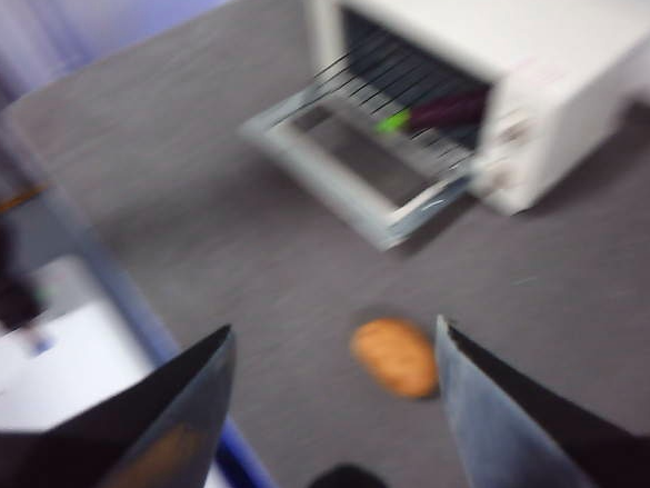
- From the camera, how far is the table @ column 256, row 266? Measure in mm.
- 622 millimeters
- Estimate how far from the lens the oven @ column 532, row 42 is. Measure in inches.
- 20.3 inches
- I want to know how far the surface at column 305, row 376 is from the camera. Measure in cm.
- 54.0 centimeters
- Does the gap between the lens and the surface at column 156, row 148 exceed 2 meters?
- no
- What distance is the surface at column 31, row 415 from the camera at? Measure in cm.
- 53.2 centimeters
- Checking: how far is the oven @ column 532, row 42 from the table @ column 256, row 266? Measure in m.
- 0.398 meters
